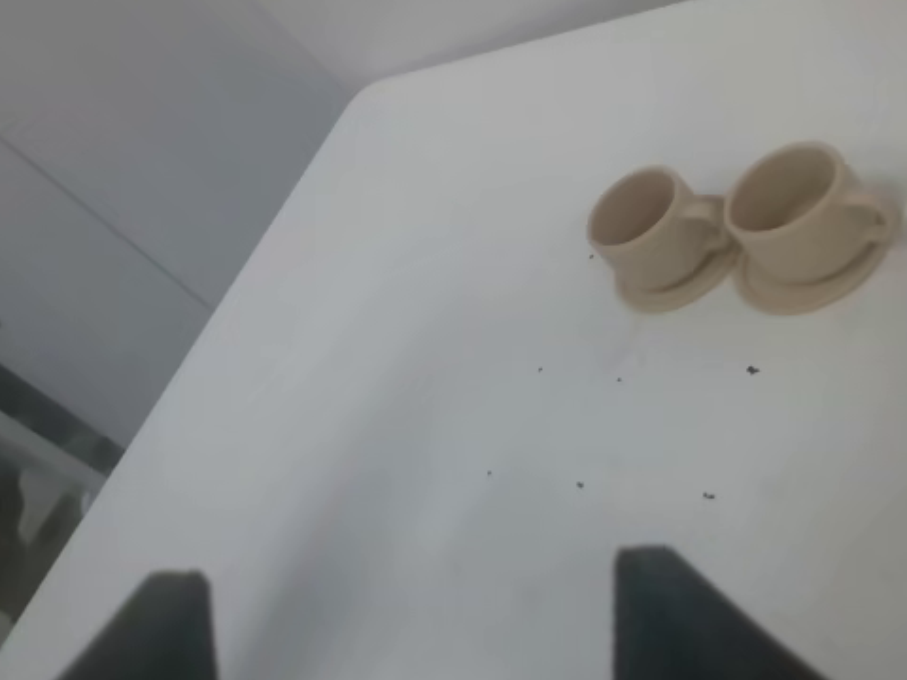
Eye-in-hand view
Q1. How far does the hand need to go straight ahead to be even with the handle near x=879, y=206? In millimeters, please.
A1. 373 mm

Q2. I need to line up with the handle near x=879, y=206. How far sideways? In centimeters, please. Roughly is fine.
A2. 23 cm to the right

